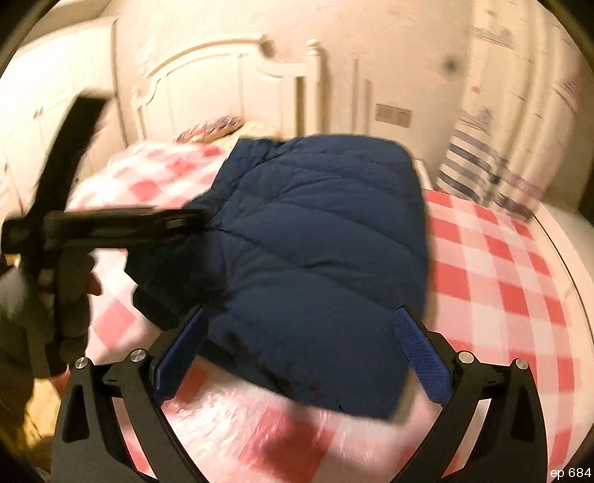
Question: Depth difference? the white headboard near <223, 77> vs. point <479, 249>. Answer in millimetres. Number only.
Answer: 714

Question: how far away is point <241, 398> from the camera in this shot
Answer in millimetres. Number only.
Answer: 154

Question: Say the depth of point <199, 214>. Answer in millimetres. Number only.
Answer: 172

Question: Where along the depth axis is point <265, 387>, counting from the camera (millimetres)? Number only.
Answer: 147

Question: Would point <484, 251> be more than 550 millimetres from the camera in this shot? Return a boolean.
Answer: false

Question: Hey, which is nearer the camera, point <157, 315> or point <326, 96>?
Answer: point <157, 315>

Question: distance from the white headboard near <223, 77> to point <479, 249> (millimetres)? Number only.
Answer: 1394

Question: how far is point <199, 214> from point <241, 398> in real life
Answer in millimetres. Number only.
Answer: 155

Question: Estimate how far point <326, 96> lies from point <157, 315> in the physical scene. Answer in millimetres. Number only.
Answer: 1151

